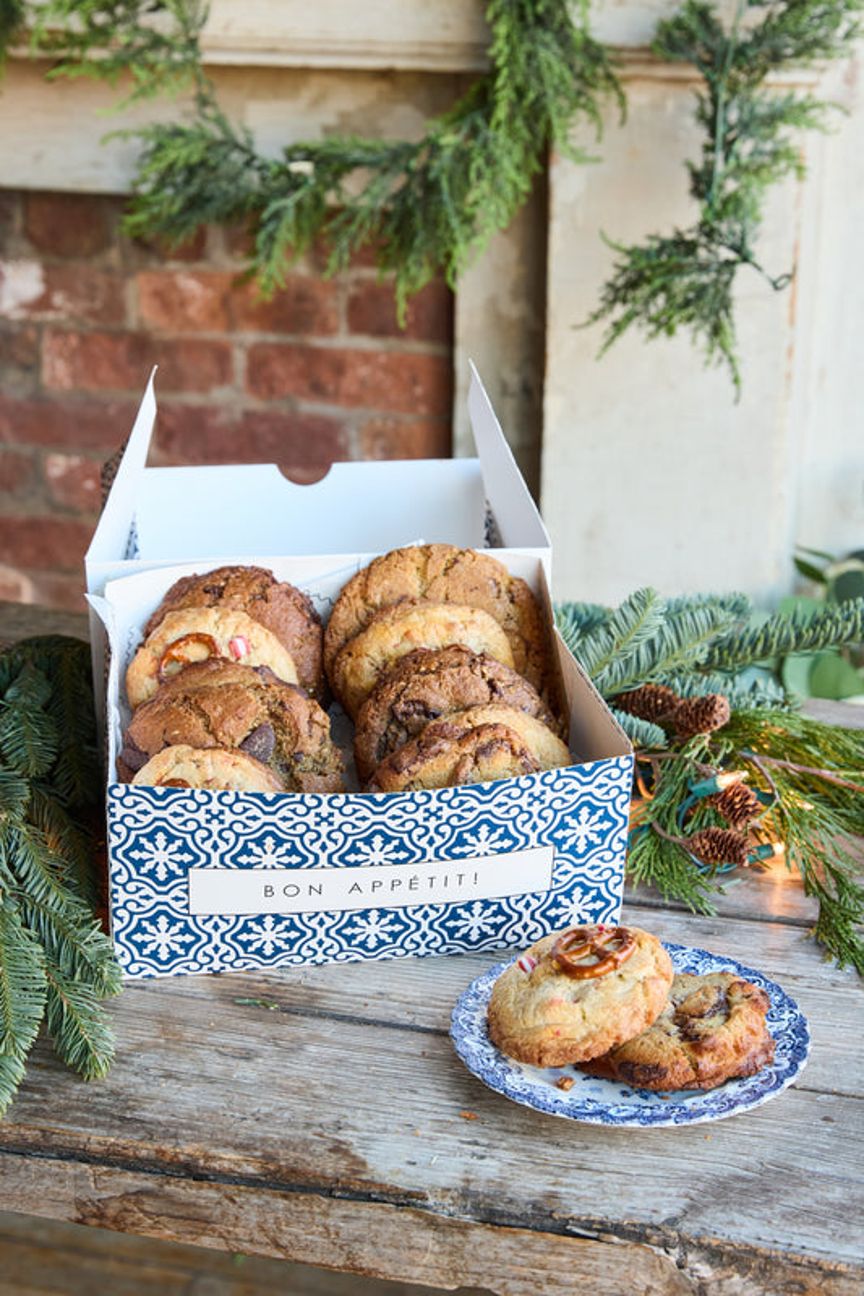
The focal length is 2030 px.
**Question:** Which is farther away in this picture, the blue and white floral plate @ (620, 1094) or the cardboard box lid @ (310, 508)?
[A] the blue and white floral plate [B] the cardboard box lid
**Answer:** B

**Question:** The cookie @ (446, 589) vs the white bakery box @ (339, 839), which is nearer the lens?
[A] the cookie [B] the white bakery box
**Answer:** B

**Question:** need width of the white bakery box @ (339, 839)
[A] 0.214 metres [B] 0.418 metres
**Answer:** A

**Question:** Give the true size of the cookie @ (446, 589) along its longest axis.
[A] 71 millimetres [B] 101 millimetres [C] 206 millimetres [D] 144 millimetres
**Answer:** B

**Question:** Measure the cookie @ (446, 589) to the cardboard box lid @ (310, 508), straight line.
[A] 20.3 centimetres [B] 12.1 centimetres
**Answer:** A

